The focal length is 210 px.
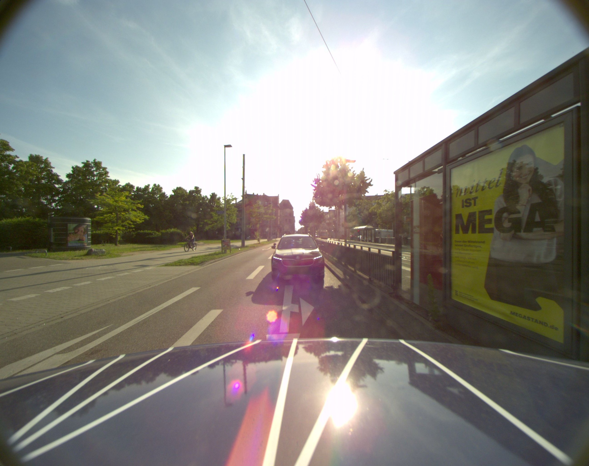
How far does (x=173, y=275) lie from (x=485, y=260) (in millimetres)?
9754

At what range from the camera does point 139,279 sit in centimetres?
777

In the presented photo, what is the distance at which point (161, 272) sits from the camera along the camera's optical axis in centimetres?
911

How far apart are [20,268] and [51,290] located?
18.9ft

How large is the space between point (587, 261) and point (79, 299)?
28.9 ft

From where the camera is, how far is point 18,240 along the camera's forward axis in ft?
55.4

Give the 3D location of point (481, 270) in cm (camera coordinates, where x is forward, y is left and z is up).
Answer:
(224, -202, -38)

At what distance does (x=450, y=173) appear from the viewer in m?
2.69

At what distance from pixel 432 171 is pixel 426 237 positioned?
1.05 m

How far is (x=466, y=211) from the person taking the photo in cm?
246

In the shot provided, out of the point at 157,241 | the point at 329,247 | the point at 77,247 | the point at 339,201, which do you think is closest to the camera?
the point at 339,201

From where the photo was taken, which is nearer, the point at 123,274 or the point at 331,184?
the point at 123,274

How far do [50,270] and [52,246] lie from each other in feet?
35.7

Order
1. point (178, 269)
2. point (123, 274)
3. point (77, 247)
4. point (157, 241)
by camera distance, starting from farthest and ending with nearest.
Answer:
point (157, 241)
point (77, 247)
point (178, 269)
point (123, 274)

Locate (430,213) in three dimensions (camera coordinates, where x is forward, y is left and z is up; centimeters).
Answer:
(333, -216, 35)

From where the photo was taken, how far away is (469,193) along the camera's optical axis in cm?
242

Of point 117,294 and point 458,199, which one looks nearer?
point 458,199

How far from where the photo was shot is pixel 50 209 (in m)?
29.6

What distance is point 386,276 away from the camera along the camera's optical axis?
464 cm

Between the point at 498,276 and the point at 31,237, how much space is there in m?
28.6

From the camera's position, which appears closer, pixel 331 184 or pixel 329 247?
pixel 331 184

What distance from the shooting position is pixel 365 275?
6014 millimetres

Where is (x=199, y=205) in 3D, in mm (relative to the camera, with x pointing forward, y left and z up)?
(50562, 23479, 7303)
